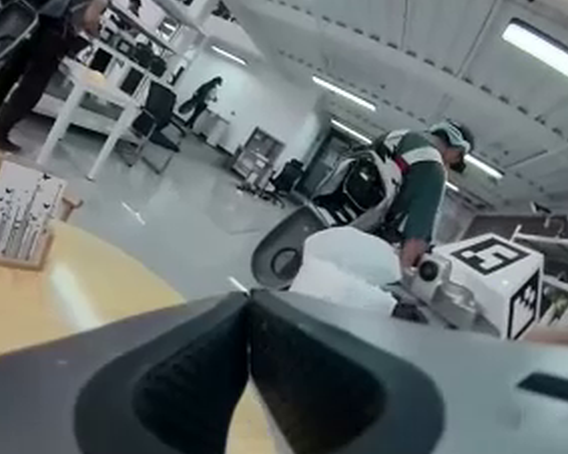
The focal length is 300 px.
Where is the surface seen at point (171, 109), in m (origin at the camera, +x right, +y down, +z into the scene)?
(-1.330, -1.360, 3.216)

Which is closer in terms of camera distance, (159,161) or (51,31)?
(51,31)

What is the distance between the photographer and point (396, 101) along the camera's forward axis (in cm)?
457.9

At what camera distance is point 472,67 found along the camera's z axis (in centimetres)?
272.7

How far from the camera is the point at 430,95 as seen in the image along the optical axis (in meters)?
3.828

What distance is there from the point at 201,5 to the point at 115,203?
10.244 feet

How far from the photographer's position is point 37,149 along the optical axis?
1893mm

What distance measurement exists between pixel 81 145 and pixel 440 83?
162.64 inches

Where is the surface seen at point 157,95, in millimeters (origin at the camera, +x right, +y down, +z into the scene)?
(-1442, -1464, 3014)

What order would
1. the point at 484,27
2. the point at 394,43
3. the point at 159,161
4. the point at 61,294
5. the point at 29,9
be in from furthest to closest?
the point at 159,161
the point at 394,43
the point at 484,27
the point at 29,9
the point at 61,294

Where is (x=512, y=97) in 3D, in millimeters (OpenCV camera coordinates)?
(2585, -1255, 2787)

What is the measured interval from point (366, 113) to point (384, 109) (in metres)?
0.297

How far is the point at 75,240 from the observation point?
466 millimetres

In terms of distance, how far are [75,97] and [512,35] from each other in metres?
2.973

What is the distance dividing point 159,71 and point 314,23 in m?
2.182

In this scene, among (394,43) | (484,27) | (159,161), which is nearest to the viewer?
(484,27)

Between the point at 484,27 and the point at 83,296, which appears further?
the point at 484,27

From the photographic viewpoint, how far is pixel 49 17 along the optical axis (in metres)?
1.193

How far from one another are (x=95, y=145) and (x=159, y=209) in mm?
1127

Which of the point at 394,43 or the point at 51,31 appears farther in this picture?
the point at 394,43

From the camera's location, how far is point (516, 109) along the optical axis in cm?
295.6

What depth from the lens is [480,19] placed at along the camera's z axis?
1981 millimetres

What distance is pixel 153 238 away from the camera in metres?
2.193
